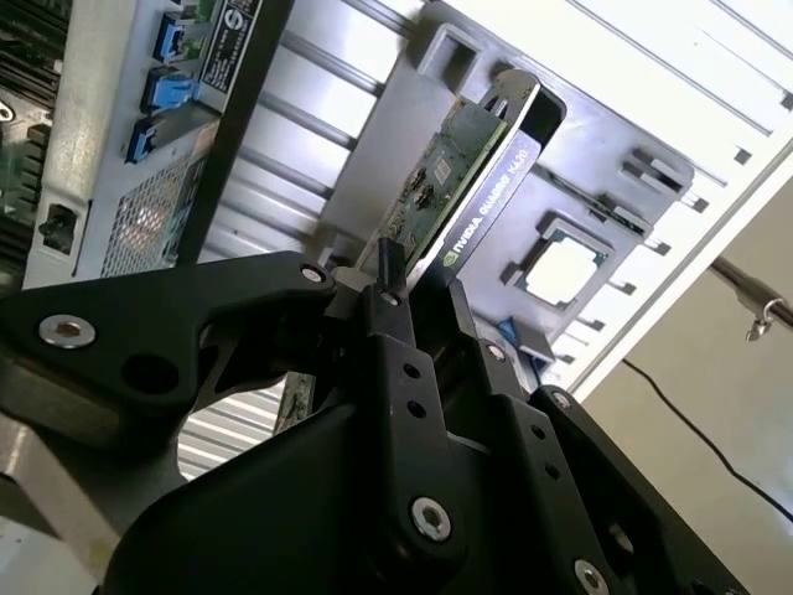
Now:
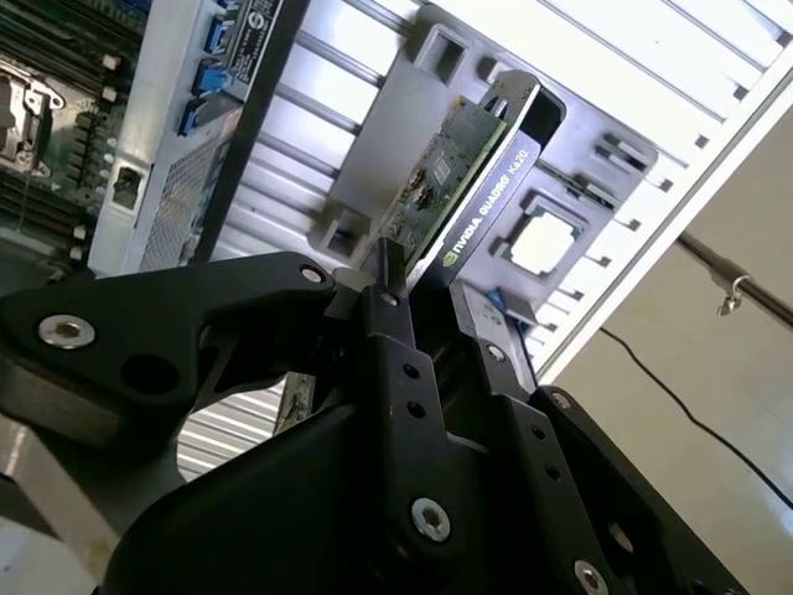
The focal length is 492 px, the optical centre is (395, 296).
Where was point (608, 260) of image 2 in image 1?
[633, 288]
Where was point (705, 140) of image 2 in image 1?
[747, 155]
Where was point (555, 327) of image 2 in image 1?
[573, 360]
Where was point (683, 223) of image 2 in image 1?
[719, 247]
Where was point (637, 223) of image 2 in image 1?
[666, 247]
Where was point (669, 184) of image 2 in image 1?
[704, 203]
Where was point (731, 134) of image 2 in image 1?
[778, 149]
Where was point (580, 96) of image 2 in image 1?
[606, 105]
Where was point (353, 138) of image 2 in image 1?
[348, 153]
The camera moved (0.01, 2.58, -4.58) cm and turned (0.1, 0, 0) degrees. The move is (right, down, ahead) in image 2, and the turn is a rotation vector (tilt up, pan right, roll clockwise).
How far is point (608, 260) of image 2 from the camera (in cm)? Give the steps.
Match in image 1: (633, 288)
Lens distortion: small
Corrected for the turn = (633, 288) rotated by (-0.1, 0, 0) degrees = (633, 289)
Disparity in y = 289 - 260 = 29 px
Pixels from centre = 289 - 296 = -7 px
Depth = (focal length × move down - pixels from centre × move ahead) / disparity = (492 × 2.58 - (-7) × (-4.58)) / 29 = (1269.36 - 32.06) / 29 = 1237.3 / 29 = 42.7 cm
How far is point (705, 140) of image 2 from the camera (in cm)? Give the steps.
Match in image 1: (747, 155)
Lens distortion: small
Corrected for the turn = (747, 155) rotated by (-0.1, 0, 0) degrees = (747, 156)
Disparity in x = 747 - 705 = 42 px
Pixels from centre = 747 - 395 = 352 px
Depth = (focal length × move right - pixels from centre × move ahead) / disparity = (492 × 0.01 - 352 × (-4.58)) / 42 = (4.92 - (-1612.16)) / 42 = 1617.08 / 42 = 38.5 cm
